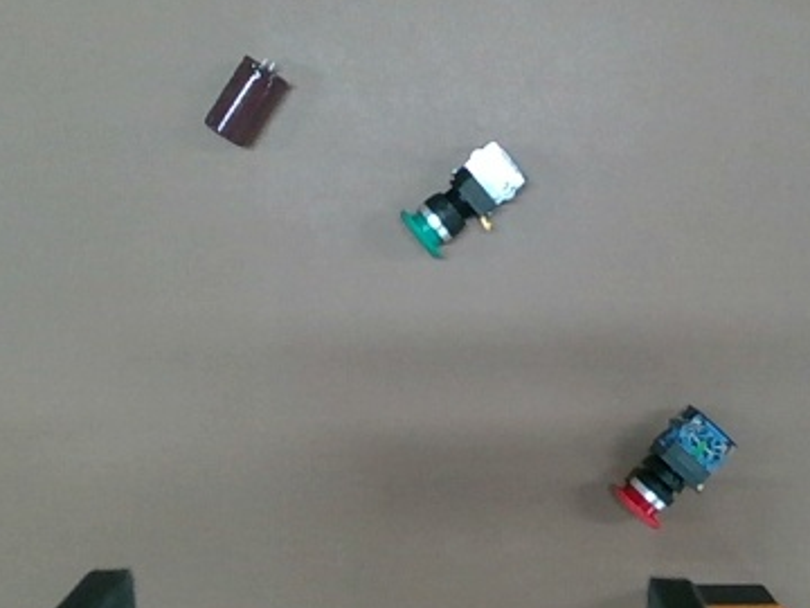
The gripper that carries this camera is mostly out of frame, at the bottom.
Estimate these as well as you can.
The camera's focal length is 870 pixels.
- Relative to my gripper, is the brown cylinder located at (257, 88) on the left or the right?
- Left.
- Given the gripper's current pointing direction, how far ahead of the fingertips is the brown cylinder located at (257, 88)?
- About 15.6 in.
